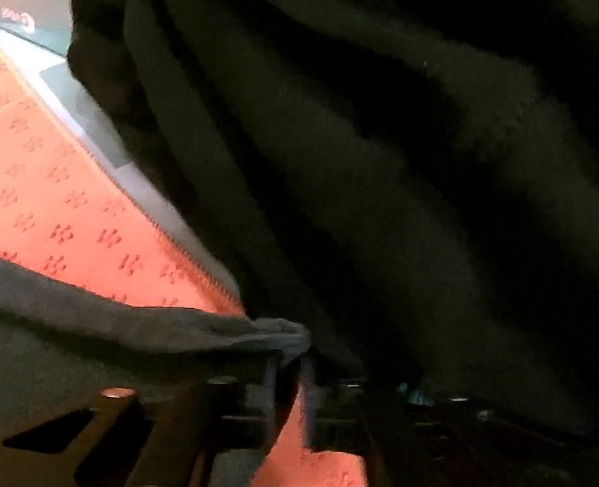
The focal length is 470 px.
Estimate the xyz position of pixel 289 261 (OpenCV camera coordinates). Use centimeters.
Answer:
(-0.3, 0.5, 14.5)

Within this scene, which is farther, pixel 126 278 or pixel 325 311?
pixel 126 278

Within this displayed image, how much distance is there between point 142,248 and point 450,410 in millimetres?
176

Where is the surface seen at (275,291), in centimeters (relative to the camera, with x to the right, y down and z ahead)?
(-0.7, 1.5, 14.8)

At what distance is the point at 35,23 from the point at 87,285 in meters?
0.194

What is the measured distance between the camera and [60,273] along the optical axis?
202 millimetres

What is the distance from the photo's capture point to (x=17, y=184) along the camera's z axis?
217mm

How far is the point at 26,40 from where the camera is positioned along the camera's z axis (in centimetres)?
27.5

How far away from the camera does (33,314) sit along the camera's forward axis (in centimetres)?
16.3

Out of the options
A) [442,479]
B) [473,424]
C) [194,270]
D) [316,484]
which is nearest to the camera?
[442,479]

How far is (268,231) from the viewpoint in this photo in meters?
0.144

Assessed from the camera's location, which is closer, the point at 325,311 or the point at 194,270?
the point at 325,311

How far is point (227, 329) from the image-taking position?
0.160m

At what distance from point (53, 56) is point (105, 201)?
13.1 cm

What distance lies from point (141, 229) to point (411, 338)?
157mm

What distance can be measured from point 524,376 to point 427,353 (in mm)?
26

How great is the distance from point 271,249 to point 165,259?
96 mm

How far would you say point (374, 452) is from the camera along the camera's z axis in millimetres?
72

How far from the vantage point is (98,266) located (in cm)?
21.1

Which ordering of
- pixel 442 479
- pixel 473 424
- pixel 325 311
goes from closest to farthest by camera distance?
pixel 442 479
pixel 473 424
pixel 325 311

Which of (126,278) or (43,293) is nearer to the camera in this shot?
(43,293)

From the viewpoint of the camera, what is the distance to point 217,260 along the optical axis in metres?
0.222

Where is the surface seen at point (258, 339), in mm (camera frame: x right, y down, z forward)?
(-13, 31, 155)
